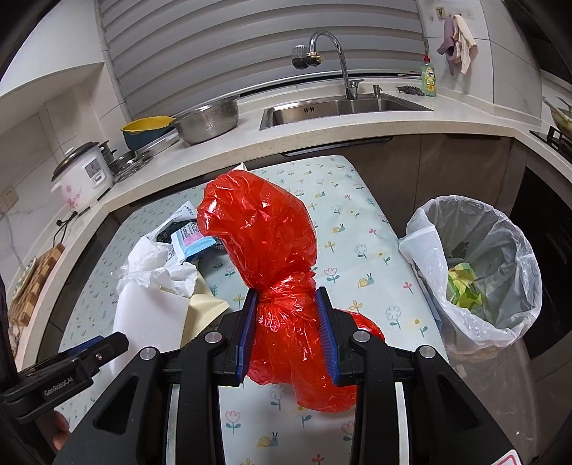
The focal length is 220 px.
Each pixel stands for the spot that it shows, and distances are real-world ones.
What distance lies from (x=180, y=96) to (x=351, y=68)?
34.06 inches

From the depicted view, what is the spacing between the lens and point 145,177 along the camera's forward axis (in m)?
0.572

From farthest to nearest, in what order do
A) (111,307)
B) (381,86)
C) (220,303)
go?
(381,86), (111,307), (220,303)

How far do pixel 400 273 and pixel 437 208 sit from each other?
0.491 ft

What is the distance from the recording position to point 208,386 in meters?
0.051

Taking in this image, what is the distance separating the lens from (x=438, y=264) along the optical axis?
18.8 cm

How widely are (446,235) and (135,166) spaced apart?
1.030 m

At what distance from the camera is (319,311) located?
98mm

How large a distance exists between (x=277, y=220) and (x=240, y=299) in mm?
185

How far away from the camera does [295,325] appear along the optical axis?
9.8cm

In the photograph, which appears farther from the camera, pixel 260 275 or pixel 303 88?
pixel 303 88

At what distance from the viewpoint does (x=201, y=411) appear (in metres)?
0.042

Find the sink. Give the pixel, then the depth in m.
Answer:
(339, 107), 0.843 m

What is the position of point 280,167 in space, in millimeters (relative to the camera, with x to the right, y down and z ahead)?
(-18, -175, 510)

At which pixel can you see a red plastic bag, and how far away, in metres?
[271, 243], 0.101 metres

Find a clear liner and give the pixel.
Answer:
(421, 243)

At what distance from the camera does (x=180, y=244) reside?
11.19 inches

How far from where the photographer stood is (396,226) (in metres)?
0.714

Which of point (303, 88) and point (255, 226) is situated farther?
point (303, 88)

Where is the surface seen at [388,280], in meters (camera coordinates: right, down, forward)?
(0.114, 0.045, 0.228)
